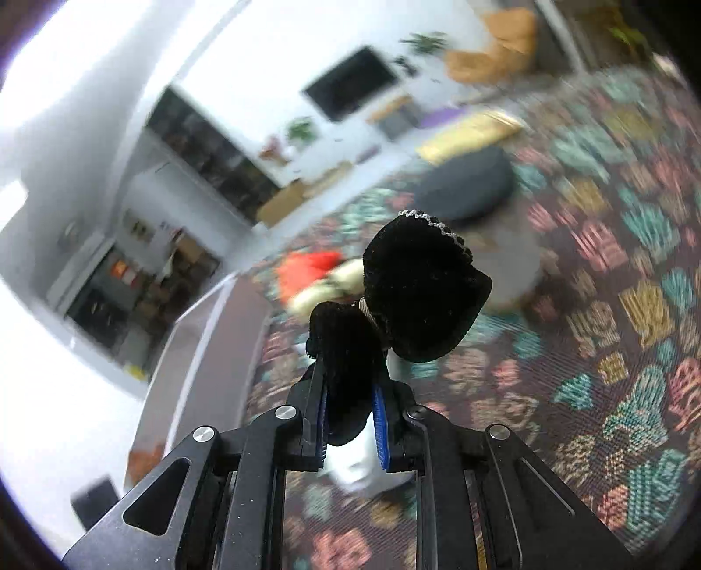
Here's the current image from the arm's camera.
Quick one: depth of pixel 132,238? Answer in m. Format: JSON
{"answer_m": 3.59}
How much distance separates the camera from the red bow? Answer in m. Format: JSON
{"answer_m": null}
